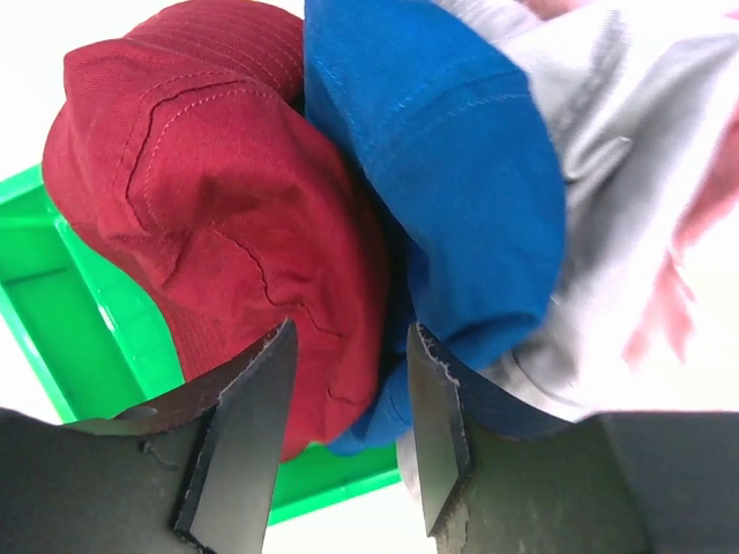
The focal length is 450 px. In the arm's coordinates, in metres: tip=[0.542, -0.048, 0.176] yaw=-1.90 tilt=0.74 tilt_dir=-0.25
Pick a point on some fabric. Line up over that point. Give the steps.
Fabric: at (432, 110)
Where the gripper would land: (357, 318)
Gap right in the picture: about 0.024 m
Gap up in the picture: about 0.066 m
Picture right, in the arm's axes = (cos(yaw), sin(yaw)) = (cos(-1.90), sin(-1.90)) = (-0.323, -0.946)
Picture up, in the arm's axes = (-sin(yaw), cos(yaw)) = (0.946, -0.323)
Move = gap right * picture right + gap up * picture up = 0.024 * (-0.323, -0.946) + 0.066 * (0.946, -0.323) = (0.055, -0.044) m
Goal = tip + move = (0.542, -0.048) + (0.055, -0.044) = (0.597, -0.092) m
Length of the move = sqrt(0.055^2 + (-0.044)^2) = 0.070 m
Lined up already (within 0.02 m)? 0.070 >= 0.02, so no
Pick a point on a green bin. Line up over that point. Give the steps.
Green bin: at (90, 334)
Where the gripper would land: (357, 318)
Gap right in the picture: about -0.191 m
Gap up in the picture: about -0.041 m
Picture right, in the arm's axes = (cos(yaw), sin(yaw)) = (cos(-1.90), sin(-1.90)) = (-0.323, -0.946)
Picture up, in the arm's axes = (-sin(yaw), cos(yaw)) = (0.946, -0.323)
Move = gap right * picture right + gap up * picture up = -0.191 * (-0.323, -0.946) + (-0.041) * (0.946, -0.323) = (0.023, 0.194) m
Goal = tip + move = (0.542, -0.048) + (0.023, 0.194) = (0.565, 0.146) m
Length of the move = sqrt(0.023^2 + 0.194^2) = 0.195 m
Lined up already (within 0.02 m)? 0.195 >= 0.02, so no
